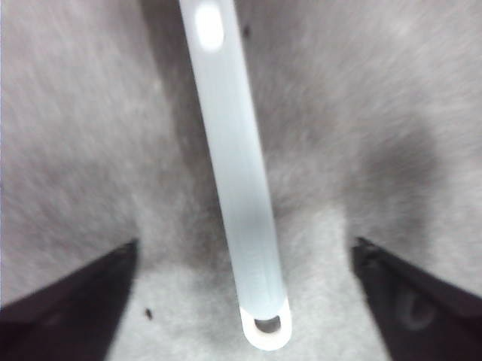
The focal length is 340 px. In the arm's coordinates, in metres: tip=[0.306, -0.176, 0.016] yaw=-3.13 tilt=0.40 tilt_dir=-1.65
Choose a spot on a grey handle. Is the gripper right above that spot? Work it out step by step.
Grey handle: pixel (236, 173)
Going straight down, the gripper lands at: (246, 250)
Offset right in the image: about -0.004 m
Offset up in the image: about 0.029 m
Image right, in the arm's axes = (cos(yaw), sin(yaw)) = (cos(-3.13), sin(-3.13)) = (-1.000, -0.012)
Image up, in the arm's axes = (-sin(yaw), cos(yaw)) = (0.012, -1.000)
Move = offset right * image right + offset up * image up = -0.004 * (-1.000, -0.012) + 0.029 * (0.012, -1.000) = (0.004, -0.029) m
New position = tip + move = (0.306, -0.176) + (0.004, -0.029) = (0.310, -0.205) m
Distance to move = sqrt(0.004^2 + (-0.029)^2) = 0.029 m
Lined up (within 0.02 m)? 0.029 >= 0.02, so no
